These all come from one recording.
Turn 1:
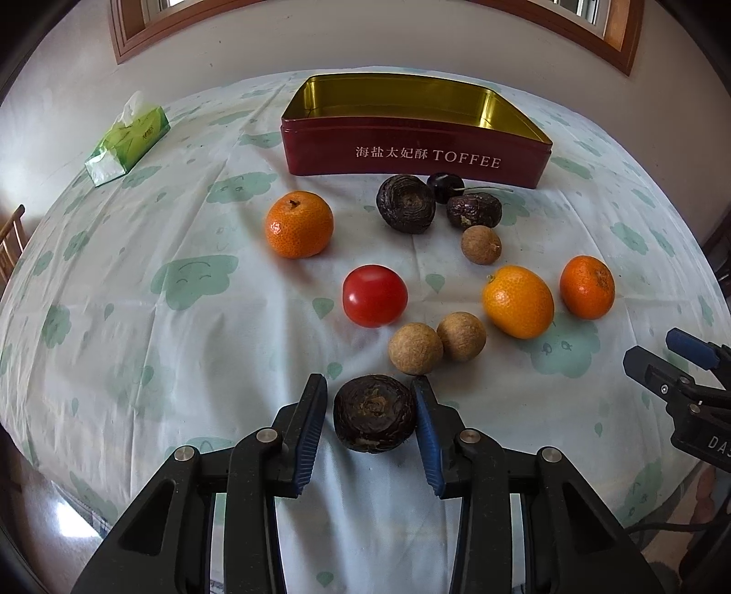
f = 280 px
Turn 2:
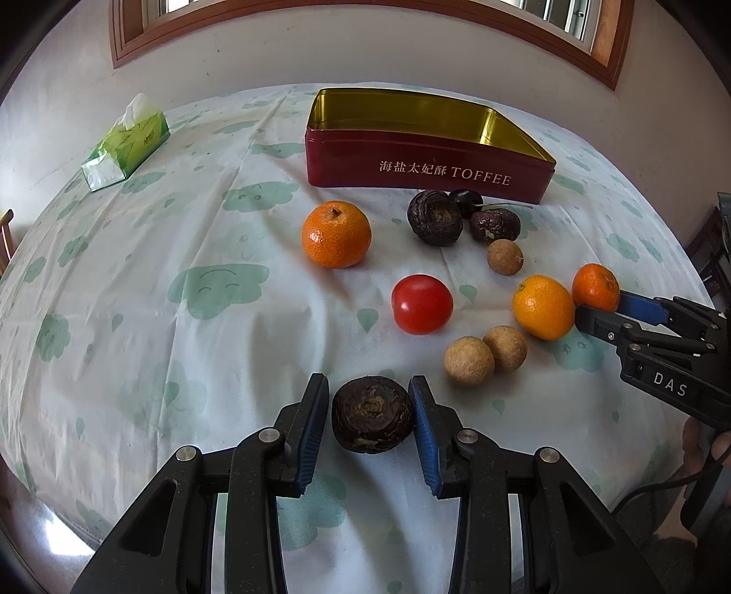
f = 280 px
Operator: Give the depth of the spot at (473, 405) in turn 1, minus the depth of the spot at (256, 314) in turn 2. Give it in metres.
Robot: -0.023m.
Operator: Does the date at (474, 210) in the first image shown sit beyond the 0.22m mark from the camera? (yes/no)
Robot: No.
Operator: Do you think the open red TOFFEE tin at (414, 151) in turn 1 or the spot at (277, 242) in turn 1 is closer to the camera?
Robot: The spot at (277, 242) in turn 1.
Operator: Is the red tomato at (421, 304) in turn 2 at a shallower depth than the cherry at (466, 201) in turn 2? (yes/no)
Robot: Yes.
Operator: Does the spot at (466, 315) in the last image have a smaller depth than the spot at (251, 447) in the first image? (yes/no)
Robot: No.
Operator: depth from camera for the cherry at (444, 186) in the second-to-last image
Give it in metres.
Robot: About 0.178m.
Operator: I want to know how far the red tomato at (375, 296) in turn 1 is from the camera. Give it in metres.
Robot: About 0.126m.
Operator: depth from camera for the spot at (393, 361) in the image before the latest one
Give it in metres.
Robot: About 0.123m.
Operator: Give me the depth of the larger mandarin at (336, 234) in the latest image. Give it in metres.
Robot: About 0.146m.
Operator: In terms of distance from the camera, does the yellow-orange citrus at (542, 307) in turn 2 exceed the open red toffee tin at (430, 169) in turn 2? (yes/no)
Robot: No.
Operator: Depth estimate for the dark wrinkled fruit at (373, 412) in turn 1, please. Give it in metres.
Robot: About 0.101m.
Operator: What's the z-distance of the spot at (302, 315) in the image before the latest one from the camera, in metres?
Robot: About 0.145m.
